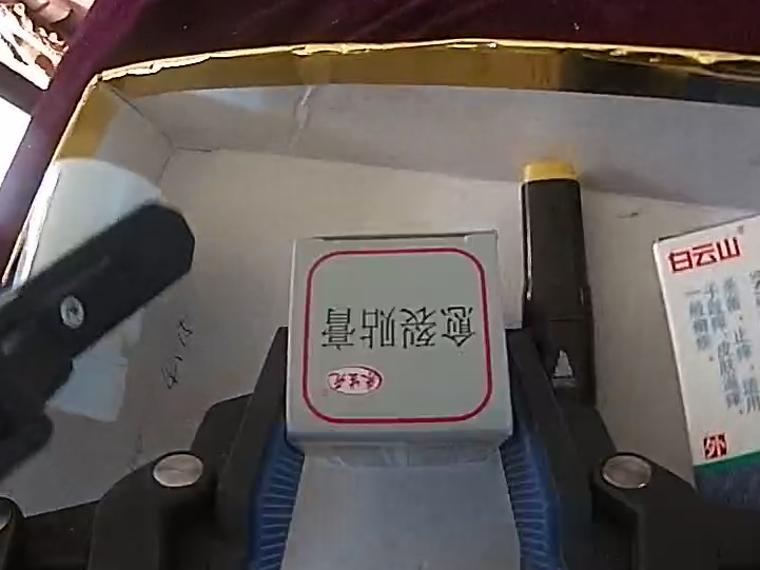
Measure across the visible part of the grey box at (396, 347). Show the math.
Real span: about 3.2 cm
Edges: (289, 351), (504, 344)
Span in the image = sqrt((504 - 289)^2 + (351 - 344)^2) = 215 px
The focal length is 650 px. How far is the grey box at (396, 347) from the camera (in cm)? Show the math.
Depth = focal length * real span / span in the image = 650 * 3.2 / 215 = 9.7 cm
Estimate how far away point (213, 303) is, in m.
0.166
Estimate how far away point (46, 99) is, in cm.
24.4
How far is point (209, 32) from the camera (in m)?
0.219
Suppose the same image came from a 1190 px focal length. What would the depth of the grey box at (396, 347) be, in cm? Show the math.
Depth = focal length * real span / span in the image = 1190 * 3.2 / 215 = 17.7 cm
